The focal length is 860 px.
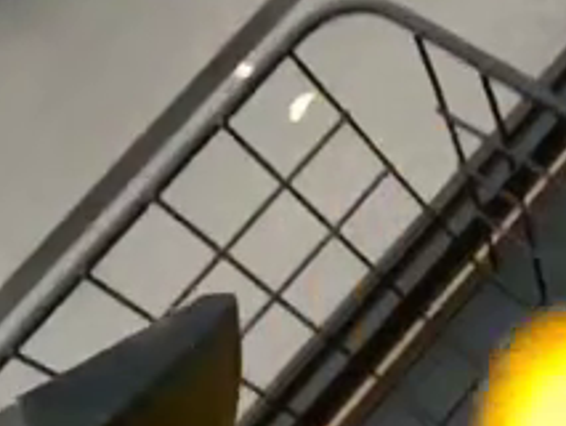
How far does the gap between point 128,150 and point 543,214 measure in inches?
59.13

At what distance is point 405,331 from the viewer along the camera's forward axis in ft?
1.043

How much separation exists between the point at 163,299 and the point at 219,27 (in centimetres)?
60.9

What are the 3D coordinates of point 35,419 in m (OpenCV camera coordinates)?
(-0.021, 0.017, 0.077)

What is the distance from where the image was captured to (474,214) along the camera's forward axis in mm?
315

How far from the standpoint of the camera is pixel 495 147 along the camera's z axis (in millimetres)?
322

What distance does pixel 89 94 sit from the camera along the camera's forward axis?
6.244 ft

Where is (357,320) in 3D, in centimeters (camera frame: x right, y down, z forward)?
(2.8, 3.9, 31.6)

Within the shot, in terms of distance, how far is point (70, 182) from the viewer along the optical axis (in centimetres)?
179.9

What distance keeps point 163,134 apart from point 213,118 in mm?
1496

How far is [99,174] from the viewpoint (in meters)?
1.767

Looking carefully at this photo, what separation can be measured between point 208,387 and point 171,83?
1.726 meters

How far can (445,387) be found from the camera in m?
0.306

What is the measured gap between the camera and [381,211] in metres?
1.275

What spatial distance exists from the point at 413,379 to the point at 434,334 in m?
0.018

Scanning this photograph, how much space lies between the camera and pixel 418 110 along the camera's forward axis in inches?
55.19

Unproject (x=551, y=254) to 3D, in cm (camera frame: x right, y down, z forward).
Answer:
(10.0, 1.5, 30.9)
